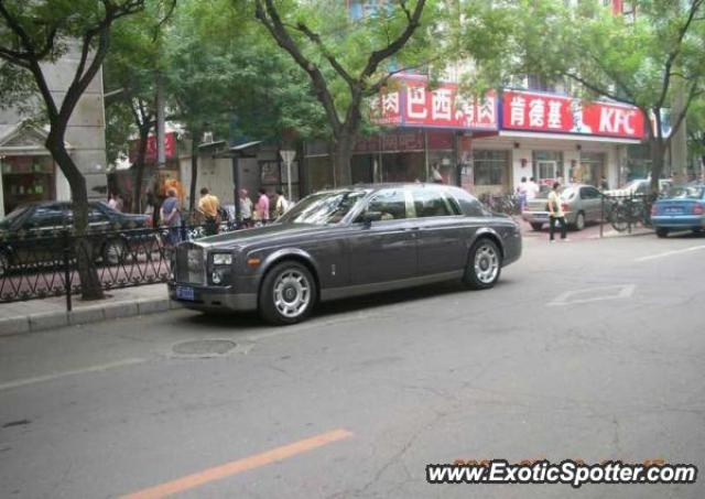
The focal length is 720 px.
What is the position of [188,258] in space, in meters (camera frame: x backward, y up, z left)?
(-8.70, -0.11, 1.98)

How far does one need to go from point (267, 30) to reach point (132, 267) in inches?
262

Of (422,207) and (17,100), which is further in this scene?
(17,100)

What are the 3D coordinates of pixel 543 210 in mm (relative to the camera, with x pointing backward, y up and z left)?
(-22109, 1184, -5868)

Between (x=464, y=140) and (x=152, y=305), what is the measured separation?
20358mm

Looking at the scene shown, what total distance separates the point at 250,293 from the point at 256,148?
773cm

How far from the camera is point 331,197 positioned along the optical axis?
997cm

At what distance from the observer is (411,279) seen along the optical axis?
984 centimetres

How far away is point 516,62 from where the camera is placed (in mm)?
22656

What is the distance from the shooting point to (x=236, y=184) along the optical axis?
15492 mm

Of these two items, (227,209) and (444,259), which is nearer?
(444,259)

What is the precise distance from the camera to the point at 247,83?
22547 mm

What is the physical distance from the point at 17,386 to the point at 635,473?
5.19m

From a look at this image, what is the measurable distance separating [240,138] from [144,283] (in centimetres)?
1308

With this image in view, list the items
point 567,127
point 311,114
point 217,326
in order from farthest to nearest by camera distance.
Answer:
1. point 567,127
2. point 311,114
3. point 217,326

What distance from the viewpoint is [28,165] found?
1852cm

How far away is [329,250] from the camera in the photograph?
8.88 metres

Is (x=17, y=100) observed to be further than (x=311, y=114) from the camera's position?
No

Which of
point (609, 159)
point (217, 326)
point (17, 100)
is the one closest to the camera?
point (217, 326)

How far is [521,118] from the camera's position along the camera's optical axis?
93.4 feet

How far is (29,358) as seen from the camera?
300 inches

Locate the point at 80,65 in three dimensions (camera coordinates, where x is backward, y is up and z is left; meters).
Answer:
(-10.77, 2.75, 4.06)

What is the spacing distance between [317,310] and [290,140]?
1816 cm
